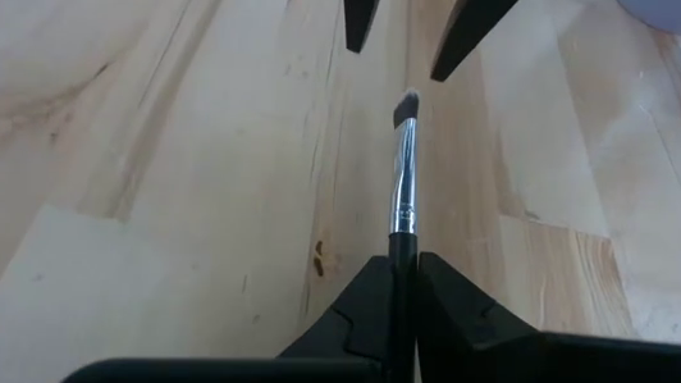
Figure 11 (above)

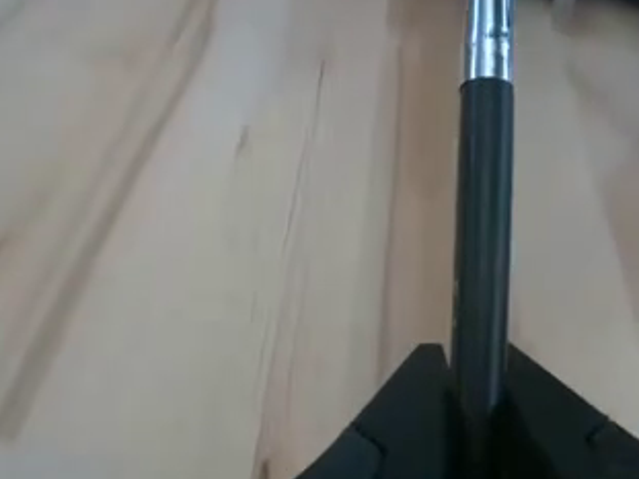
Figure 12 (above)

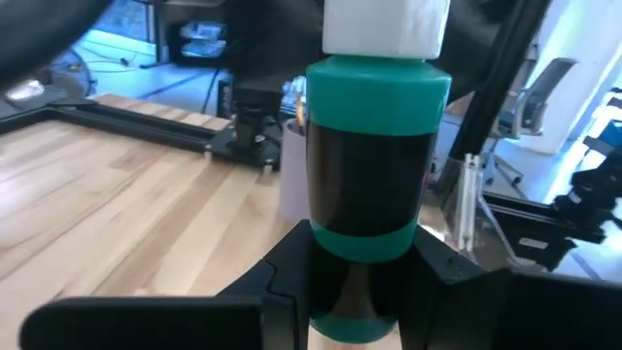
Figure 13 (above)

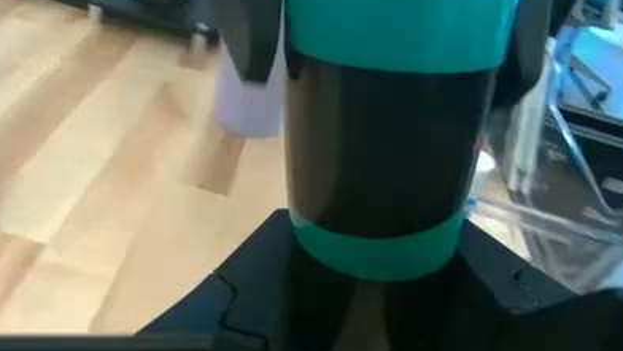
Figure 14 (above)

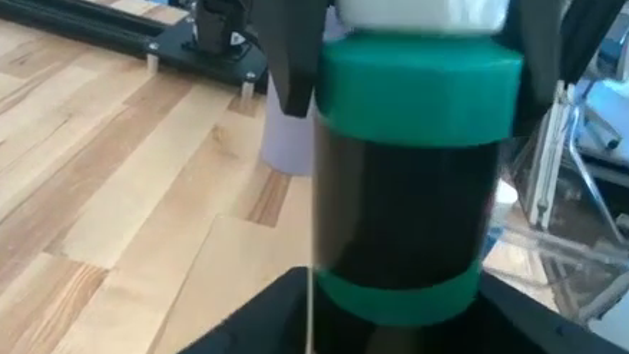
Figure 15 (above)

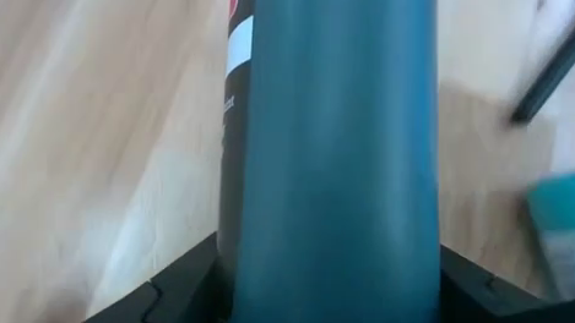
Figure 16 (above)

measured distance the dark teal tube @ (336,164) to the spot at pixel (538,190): 9 cm.
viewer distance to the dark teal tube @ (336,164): 7 cm.
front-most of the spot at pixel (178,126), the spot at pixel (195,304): The spot at pixel (195,304).
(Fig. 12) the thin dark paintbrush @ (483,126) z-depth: 9 cm.
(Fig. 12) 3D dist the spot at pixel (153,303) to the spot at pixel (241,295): 2 cm.
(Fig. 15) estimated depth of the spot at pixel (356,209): 8 cm.
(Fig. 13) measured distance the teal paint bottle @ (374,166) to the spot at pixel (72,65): 302 cm.
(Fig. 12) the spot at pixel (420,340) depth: 18 cm.
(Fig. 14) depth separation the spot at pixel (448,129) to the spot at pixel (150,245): 23 cm.
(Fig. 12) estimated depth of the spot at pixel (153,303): 17 cm.
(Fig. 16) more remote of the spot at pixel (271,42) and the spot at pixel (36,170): The spot at pixel (36,170).
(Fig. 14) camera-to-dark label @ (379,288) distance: 9 cm.
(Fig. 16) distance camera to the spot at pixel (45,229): 11 cm.
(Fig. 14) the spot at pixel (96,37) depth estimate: 47 cm.
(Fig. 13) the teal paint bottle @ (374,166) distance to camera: 7 cm.
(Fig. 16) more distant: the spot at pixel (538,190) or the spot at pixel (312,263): The spot at pixel (538,190).
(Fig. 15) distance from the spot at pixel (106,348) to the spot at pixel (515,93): 25 cm.
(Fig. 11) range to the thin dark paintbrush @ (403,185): 12 cm.
